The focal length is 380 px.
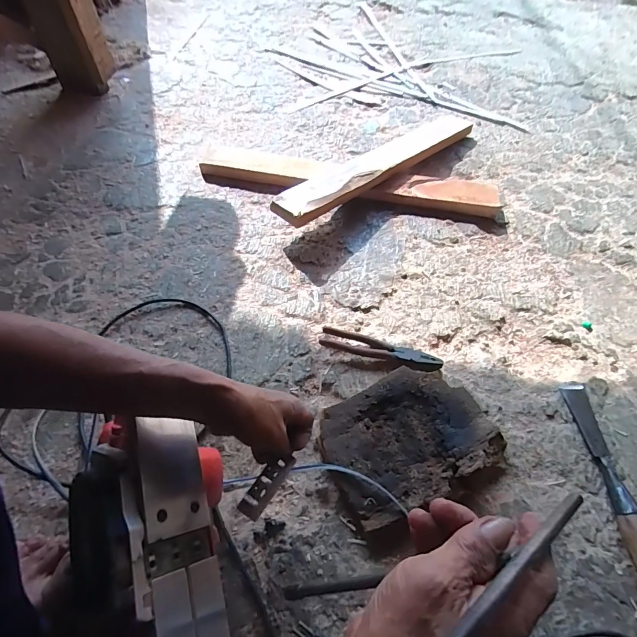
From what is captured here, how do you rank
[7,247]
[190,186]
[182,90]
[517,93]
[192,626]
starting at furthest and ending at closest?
[517,93], [182,90], [190,186], [7,247], [192,626]

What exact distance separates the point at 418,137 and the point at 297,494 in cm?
90.6

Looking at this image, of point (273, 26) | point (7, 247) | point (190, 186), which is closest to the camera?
point (7, 247)

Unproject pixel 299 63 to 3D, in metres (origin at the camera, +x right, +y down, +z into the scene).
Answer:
(-0.065, -0.862, 1.275)

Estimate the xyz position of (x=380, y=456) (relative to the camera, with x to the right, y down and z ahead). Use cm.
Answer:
(8.3, 18.4, 50.5)

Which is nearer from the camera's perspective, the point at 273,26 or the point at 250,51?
the point at 250,51

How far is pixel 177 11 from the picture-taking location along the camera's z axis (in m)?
1.422

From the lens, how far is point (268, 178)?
2.820 feet

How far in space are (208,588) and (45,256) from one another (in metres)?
0.629

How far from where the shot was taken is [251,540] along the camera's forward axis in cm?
45.9

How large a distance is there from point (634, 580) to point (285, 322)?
57.3cm

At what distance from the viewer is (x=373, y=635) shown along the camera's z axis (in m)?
0.200

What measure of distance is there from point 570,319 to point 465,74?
1.023 meters

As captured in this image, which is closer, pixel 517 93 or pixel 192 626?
pixel 192 626

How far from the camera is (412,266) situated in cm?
76.2

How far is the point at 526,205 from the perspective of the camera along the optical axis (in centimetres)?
89.6

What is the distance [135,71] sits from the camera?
1.105 meters

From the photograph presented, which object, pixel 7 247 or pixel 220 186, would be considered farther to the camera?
pixel 220 186

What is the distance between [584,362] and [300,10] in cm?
169.5

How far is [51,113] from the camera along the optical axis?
0.949 meters

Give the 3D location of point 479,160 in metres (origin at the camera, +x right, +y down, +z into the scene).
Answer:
(0.419, -0.410, 0.983)

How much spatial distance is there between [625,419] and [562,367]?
0.371ft

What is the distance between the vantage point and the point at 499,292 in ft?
2.414
